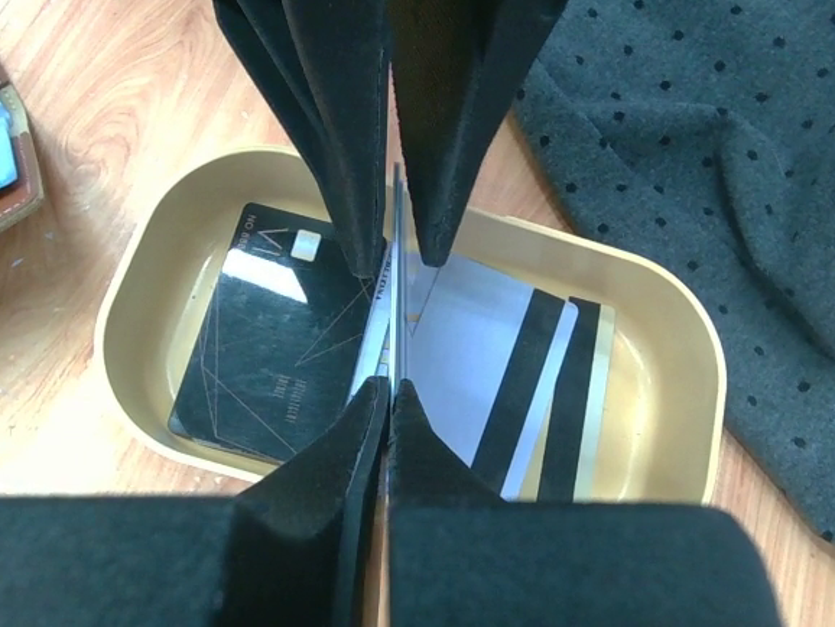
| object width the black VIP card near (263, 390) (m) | 0.05 |
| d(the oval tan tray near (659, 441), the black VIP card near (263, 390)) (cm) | 14 |
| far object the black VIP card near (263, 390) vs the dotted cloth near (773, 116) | dotted cloth |
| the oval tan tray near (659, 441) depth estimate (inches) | 9 |
